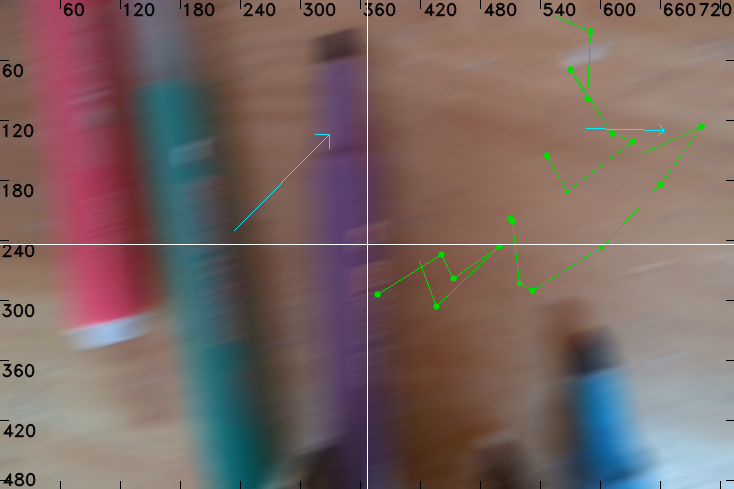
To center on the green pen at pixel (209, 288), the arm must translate left.
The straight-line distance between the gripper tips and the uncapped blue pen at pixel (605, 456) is 4.4 centimeters.
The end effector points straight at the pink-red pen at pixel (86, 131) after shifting 7.4 centimeters to the left and 5.9 centimeters up.
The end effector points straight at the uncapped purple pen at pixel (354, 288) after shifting 0.8 centimeters to the left and 3.3 centimeters up.
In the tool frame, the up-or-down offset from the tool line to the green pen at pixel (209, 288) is 2.8 centimeters up.
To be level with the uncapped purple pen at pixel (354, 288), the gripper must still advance 1.8 centimeters.
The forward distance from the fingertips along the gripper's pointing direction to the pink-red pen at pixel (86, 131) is 4.4 centimeters.
